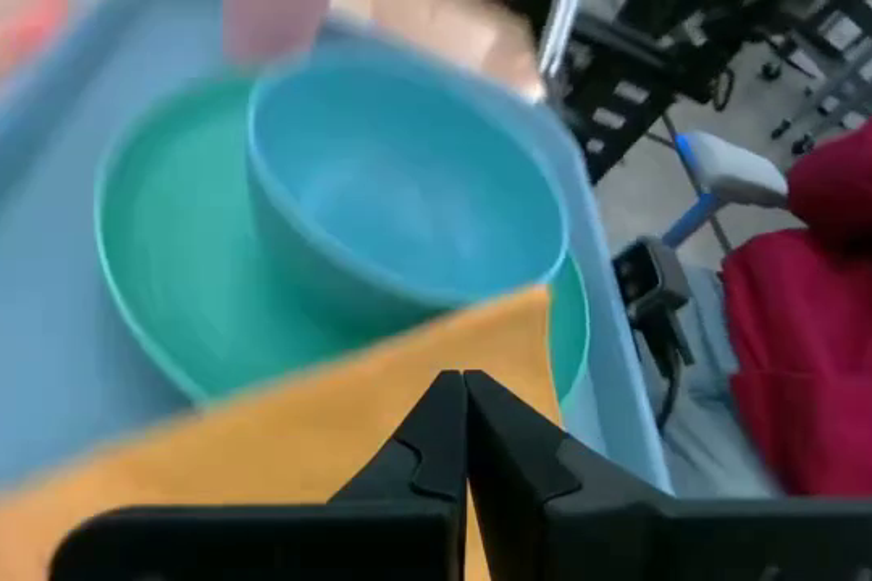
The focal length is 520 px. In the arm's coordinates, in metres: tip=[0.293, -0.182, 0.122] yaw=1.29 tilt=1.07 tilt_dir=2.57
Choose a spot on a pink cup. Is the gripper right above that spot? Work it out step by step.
Pink cup: at (259, 29)
Where the gripper would land: (290, 519)
Gap right in the image ≈ -0.066 m
Gap up in the image ≈ 0.287 m
Image right, in the arm's axes = (cos(yaw), sin(yaw)) = (cos(1.29), sin(1.29)) = (0.277, 0.961)
Image up, in the arm's axes = (-sin(yaw), cos(yaw)) = (-0.961, 0.277)
Move = gap right * image right + gap up * image up = -0.066 * (0.277, 0.961) + 0.287 * (-0.961, 0.277) = (-0.294, 0.016) m
Target = tip + move = (0.293, -0.182) + (-0.294, 0.016) = (-0.001, -0.166) m
Distance to move = sqrt((-0.294)^2 + 0.016^2) = 0.294 m
Lined up (within 0.02 m)? 0.294 >= 0.02, so no
